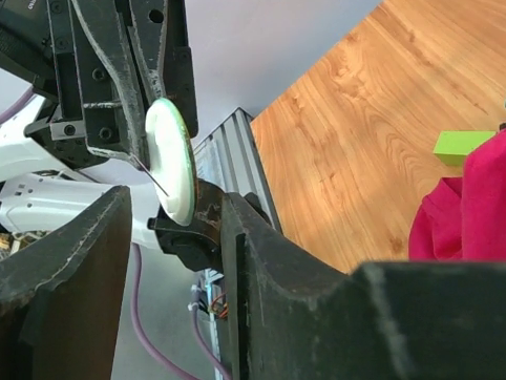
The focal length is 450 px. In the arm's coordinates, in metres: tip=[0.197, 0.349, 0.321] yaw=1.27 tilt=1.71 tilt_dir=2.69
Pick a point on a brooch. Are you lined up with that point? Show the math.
Brooch: pixel (170, 154)
Going straight down, the gripper lands at: (174, 196)
Offset right in the picture: about 0.009 m
Offset up in the picture: about 0.006 m
Picture right, in the arm's axes = (cos(yaw), sin(yaw)) = (cos(1.27), sin(1.27)) = (0.296, 0.955)
Picture up, in the arm's axes = (-sin(yaw), cos(yaw)) = (-0.955, 0.296)
Move = offset right * picture right + offset up * picture up = 0.009 * (0.296, 0.955) + 0.006 * (-0.955, 0.296) = (-0.003, 0.010) m
New position = tip + move = (0.197, 0.349) + (-0.003, 0.010) = (0.194, 0.359) m
Length of the move = sqrt((-0.003)^2 + 0.010^2) = 0.010 m
Lined up (within 0.02 m)? 0.010 < 0.02, so yes
